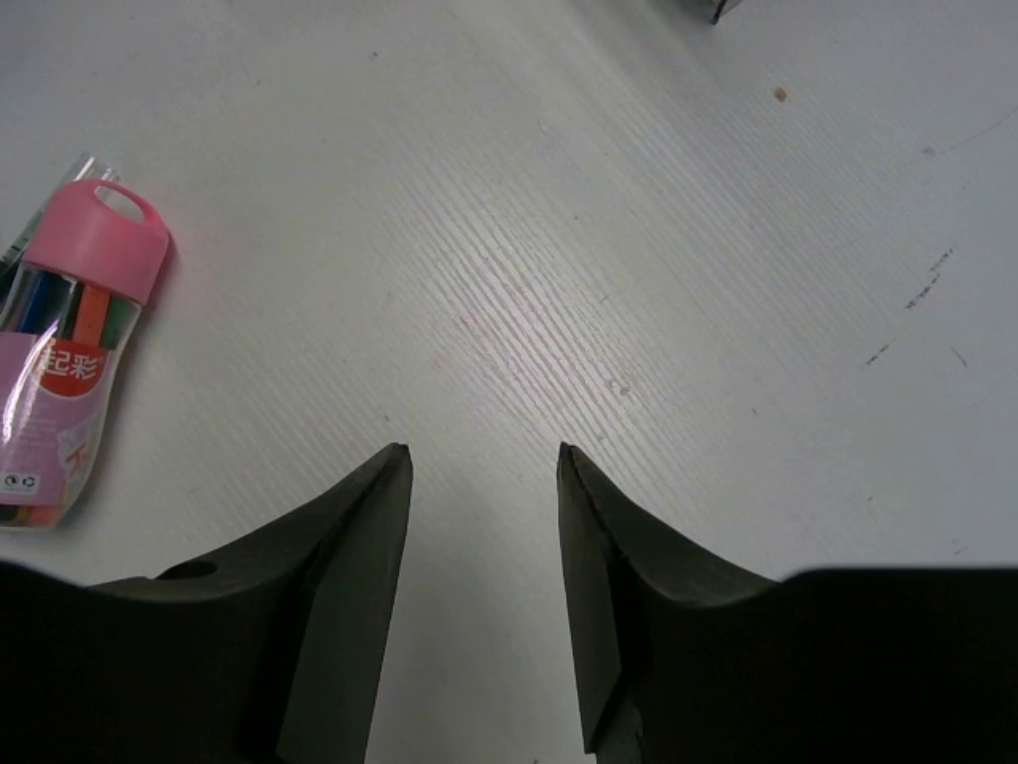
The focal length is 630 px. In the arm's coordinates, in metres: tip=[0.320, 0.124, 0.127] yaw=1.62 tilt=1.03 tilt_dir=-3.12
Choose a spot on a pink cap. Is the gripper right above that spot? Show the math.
Pink cap: at (89, 242)
Going straight down, the gripper lands at: (480, 470)
Offset right in the picture: about -0.148 m
Offset up in the picture: about 0.082 m
Picture right, in the arm's axes = (cos(yaw), sin(yaw)) = (cos(1.62), sin(1.62)) = (-0.049, 0.999)
Picture up, in the arm's axes = (-sin(yaw), cos(yaw)) = (-0.999, -0.049)
Move = offset right * picture right + offset up * picture up = -0.148 * (-0.049, 0.999) + 0.082 * (-0.999, -0.049) = (-0.075, -0.152) m
New position = tip + move = (0.320, 0.124) + (-0.075, -0.152) = (0.245, -0.028) m
Length of the move = sqrt((-0.075)^2 + (-0.152)^2) = 0.169 m
Lined up (within 0.02 m)? 0.169 >= 0.02, so no
